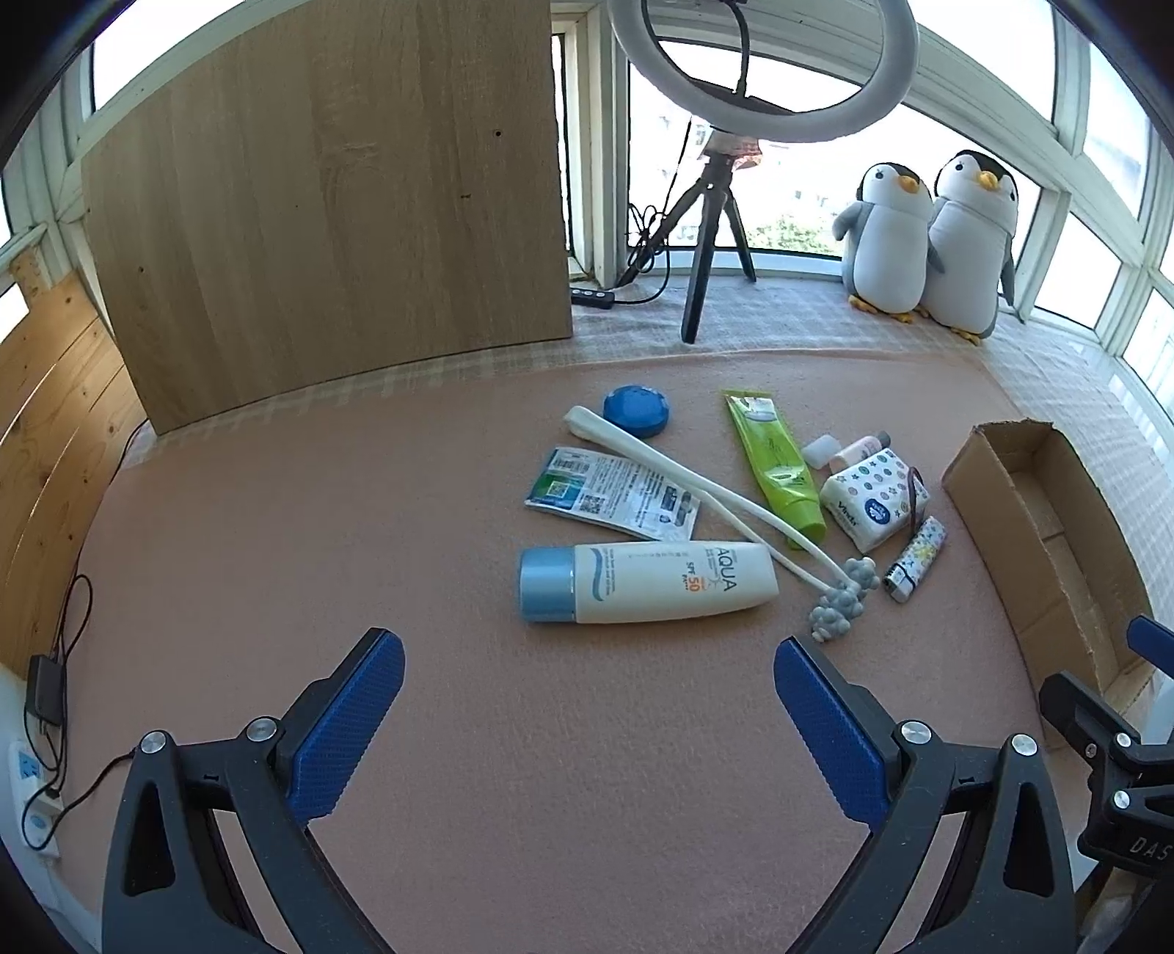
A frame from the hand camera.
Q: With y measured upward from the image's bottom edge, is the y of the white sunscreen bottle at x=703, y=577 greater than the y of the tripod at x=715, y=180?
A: no
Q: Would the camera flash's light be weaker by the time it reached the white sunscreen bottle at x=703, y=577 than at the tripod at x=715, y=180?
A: no
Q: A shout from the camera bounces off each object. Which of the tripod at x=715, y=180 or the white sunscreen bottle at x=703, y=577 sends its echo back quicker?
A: the white sunscreen bottle
